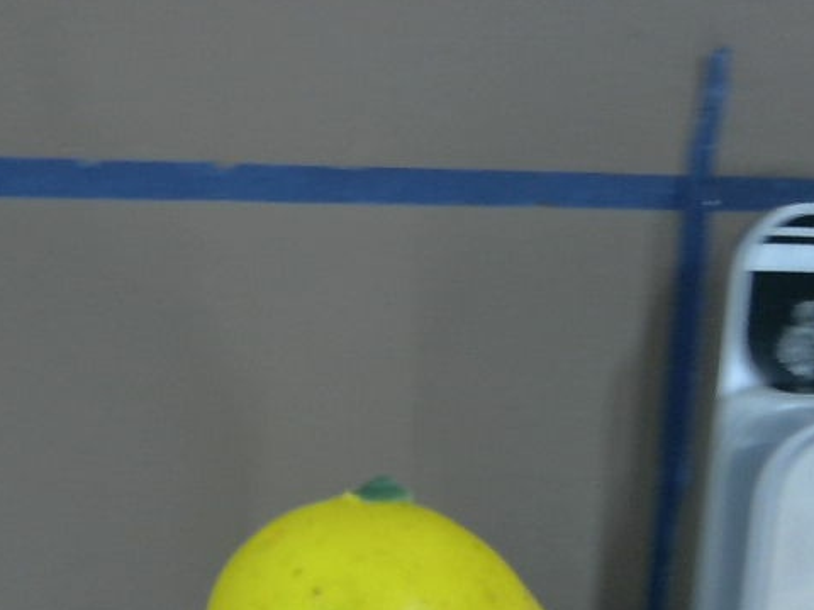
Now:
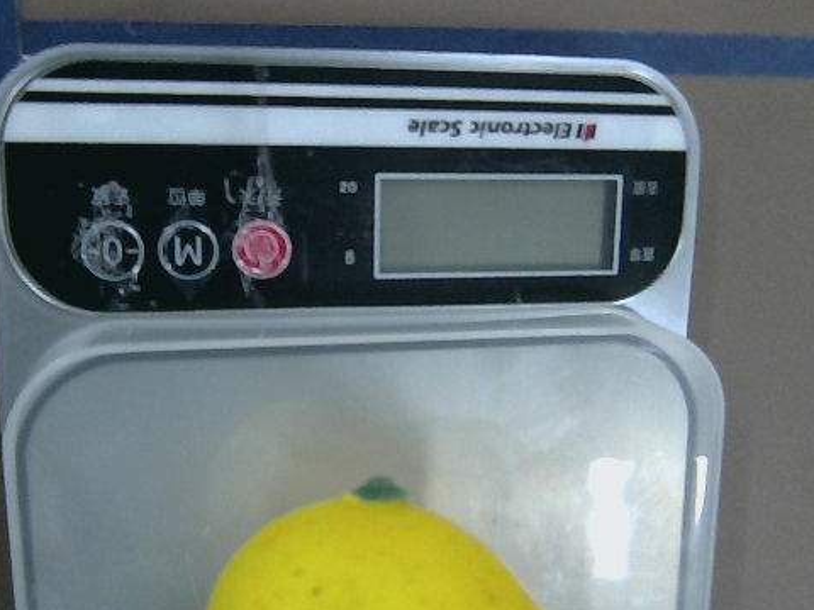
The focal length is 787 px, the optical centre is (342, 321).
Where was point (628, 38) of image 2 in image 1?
out of view
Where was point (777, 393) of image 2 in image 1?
out of view
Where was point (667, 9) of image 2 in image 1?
out of view
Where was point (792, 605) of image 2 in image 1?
out of view
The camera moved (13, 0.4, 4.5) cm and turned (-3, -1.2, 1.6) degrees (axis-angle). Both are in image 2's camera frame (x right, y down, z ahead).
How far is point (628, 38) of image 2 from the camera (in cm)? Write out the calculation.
Same point in image 1: out of view, so can't triangulate
Depth by eye ≈ 18.9 cm
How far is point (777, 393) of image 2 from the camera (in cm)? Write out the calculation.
Same point in image 1: out of view, so can't triangulate
Depth by eye ≈ 21.2 cm
